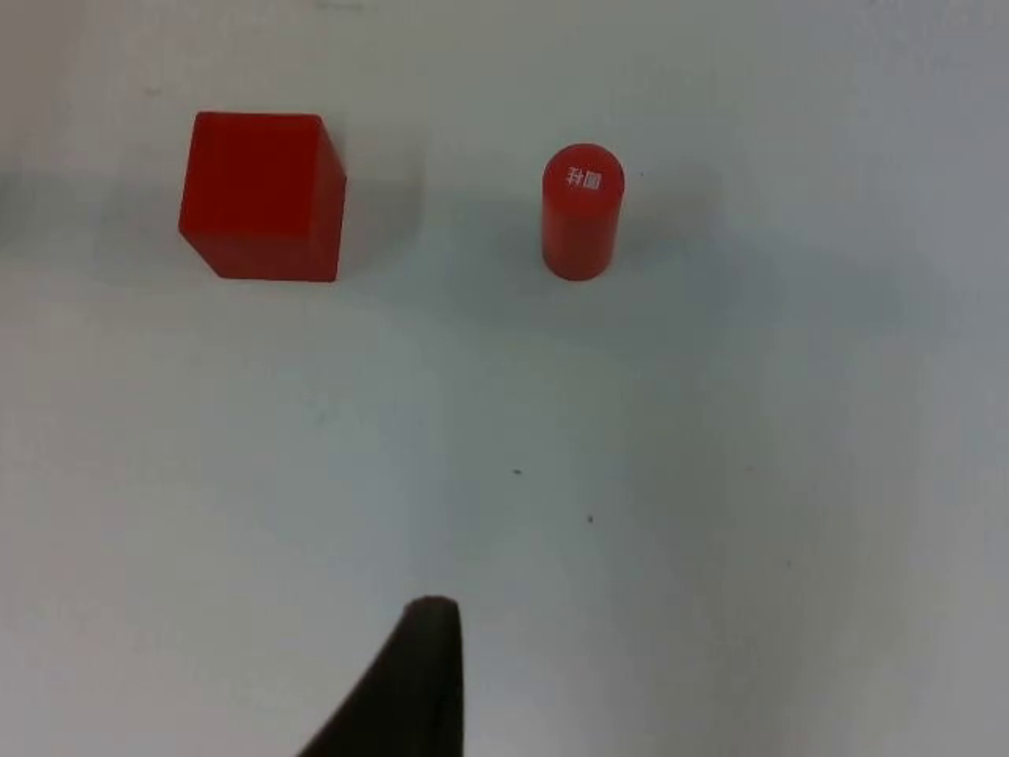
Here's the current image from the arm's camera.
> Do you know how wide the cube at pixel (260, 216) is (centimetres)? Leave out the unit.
6.6
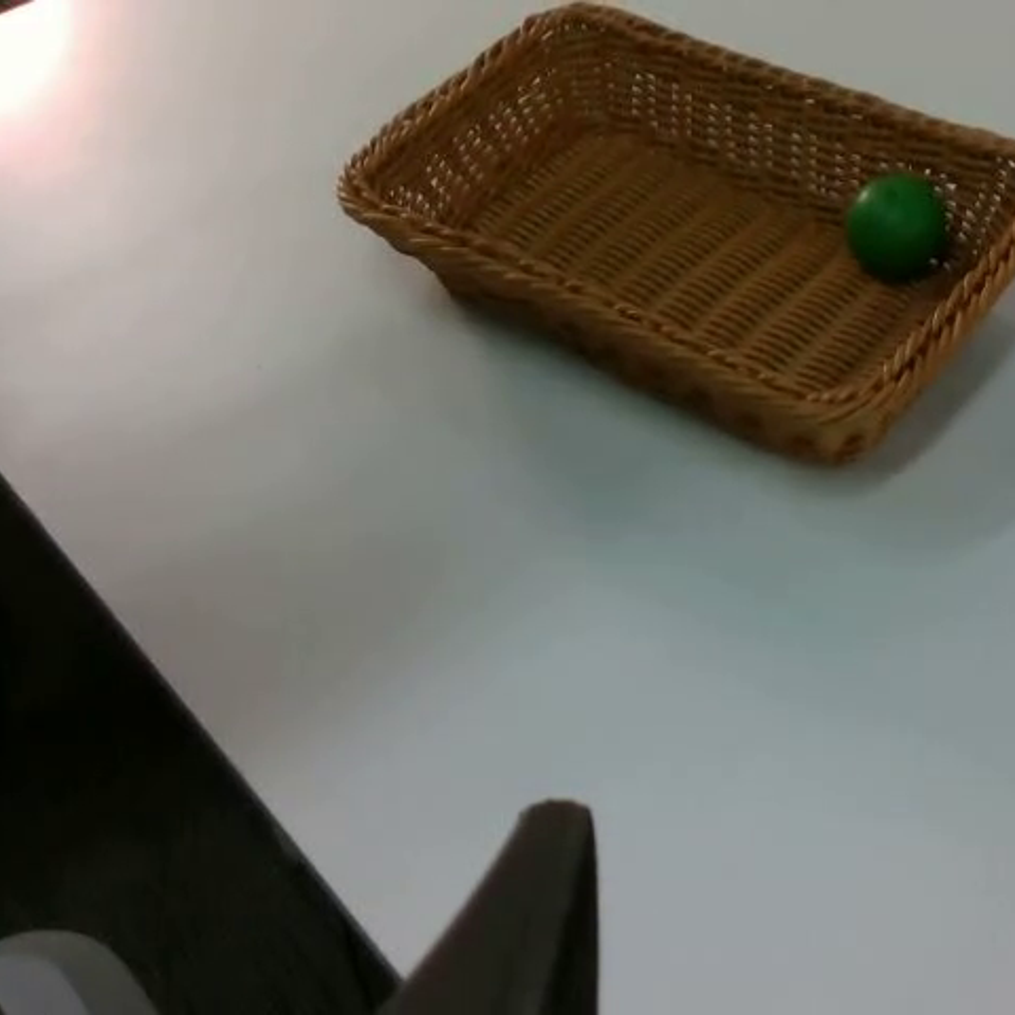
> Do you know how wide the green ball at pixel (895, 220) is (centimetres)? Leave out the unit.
4.4
